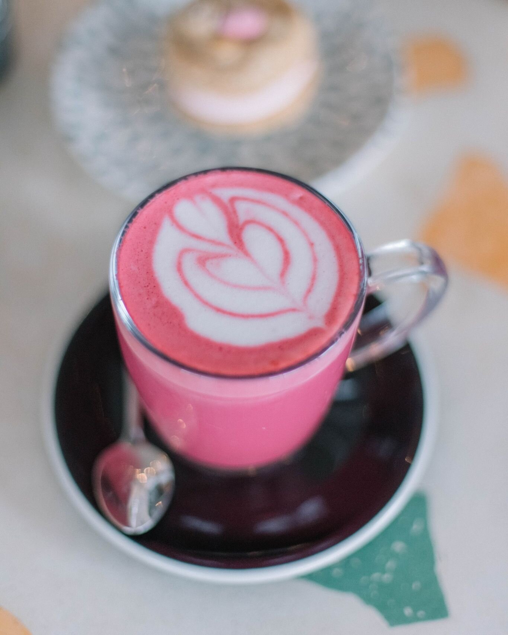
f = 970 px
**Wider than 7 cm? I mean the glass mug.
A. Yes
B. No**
A

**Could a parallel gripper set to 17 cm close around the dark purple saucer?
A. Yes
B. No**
A

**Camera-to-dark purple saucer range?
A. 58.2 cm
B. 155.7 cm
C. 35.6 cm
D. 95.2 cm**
C

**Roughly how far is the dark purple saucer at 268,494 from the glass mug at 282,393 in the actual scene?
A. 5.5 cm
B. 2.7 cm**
A

